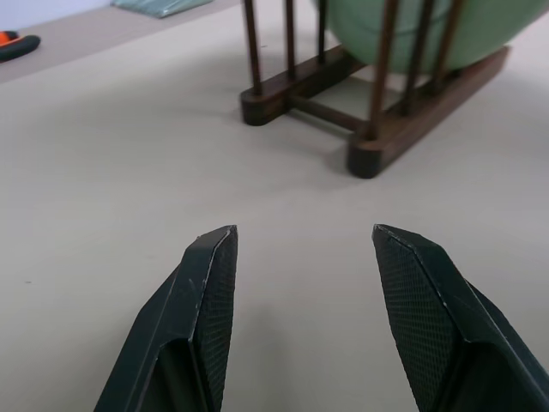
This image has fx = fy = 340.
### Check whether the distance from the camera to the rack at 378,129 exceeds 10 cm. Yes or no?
Yes

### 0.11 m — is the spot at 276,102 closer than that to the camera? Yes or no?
No

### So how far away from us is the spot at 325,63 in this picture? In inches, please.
Approximately 11.0 in

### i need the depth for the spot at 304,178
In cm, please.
Approximately 20.5 cm

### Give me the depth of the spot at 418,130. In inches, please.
Approximately 8.6 in

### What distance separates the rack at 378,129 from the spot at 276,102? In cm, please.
Approximately 8.9 cm

